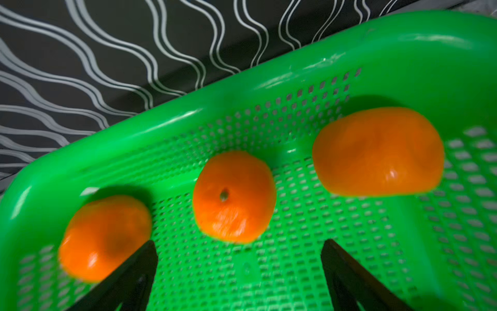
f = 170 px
Query: What is the lateral distance, with direction, from the gripper tips to the green basket seen at column 188, row 118? Use m.
Result: 0.036 m left, more or less.
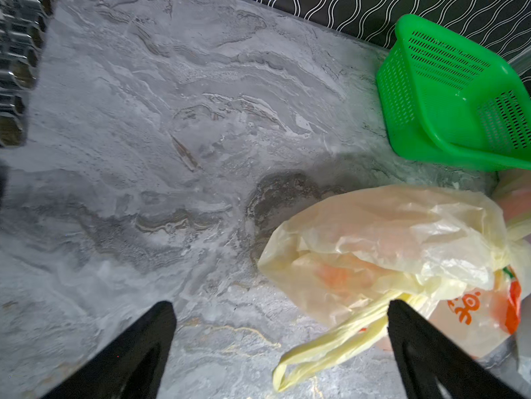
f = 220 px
Query: What is the lateral distance, with direction, from the gripper tips to the knot seen at column 501, row 255? Use m.
Result: 0.164 m right, more or less.
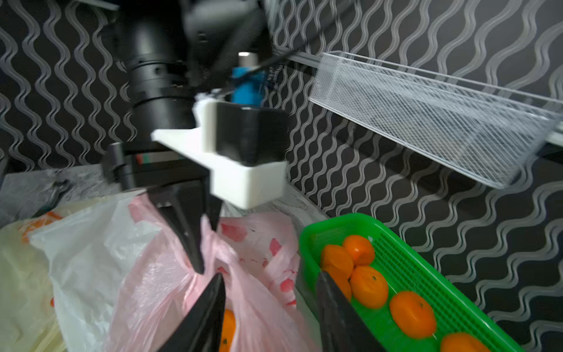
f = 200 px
Query: What is the lateral distance, with direction, from the gripper tips to the pink plastic bag seen at column 158, row 283? Use m.
Result: 0.109 m left, more or less.
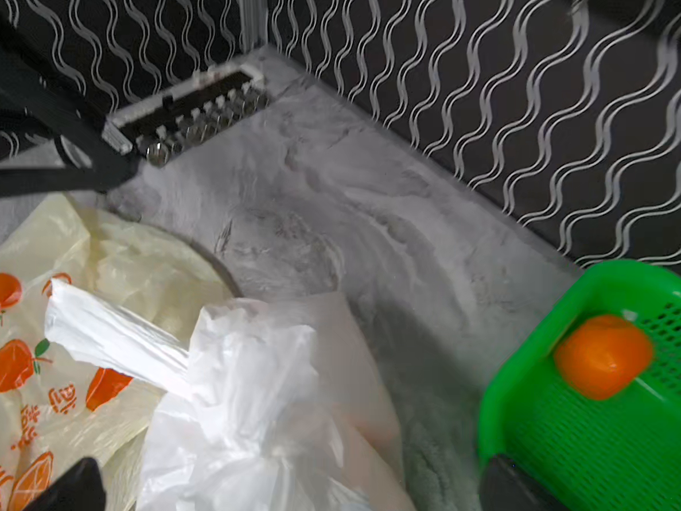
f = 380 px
Query: What is the lateral distance, with direction, from the gripper tips to the white bag seen at column 271, row 461? Use m.
Result: 0.014 m left, more or less.
